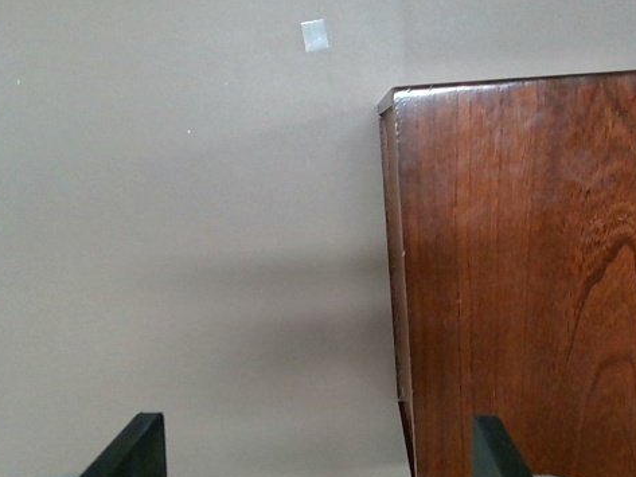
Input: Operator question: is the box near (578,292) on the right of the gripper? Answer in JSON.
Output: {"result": true}
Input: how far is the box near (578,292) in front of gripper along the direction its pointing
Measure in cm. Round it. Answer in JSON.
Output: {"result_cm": 21}
